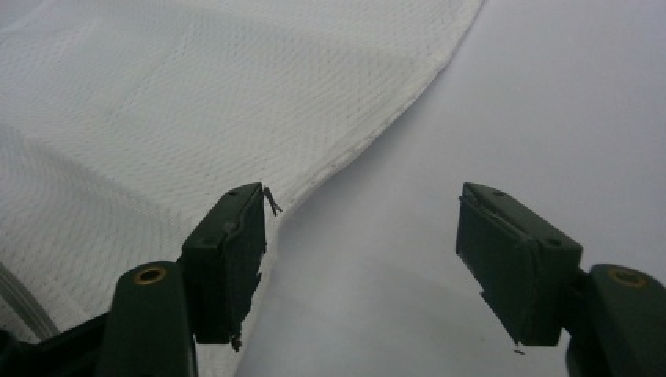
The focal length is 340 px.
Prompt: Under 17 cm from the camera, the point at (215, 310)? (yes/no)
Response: yes

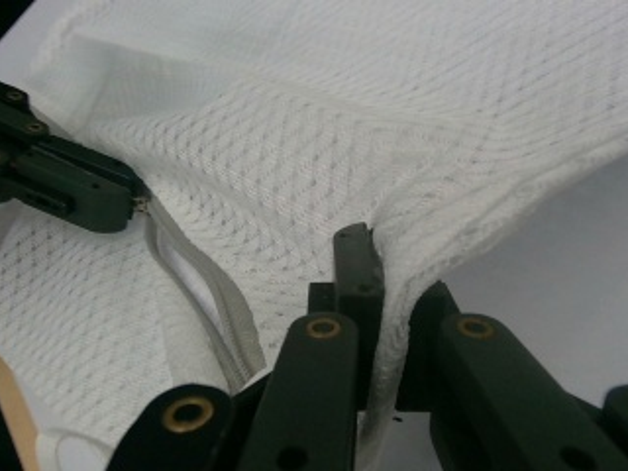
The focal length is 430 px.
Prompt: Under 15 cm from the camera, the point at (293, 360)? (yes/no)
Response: yes

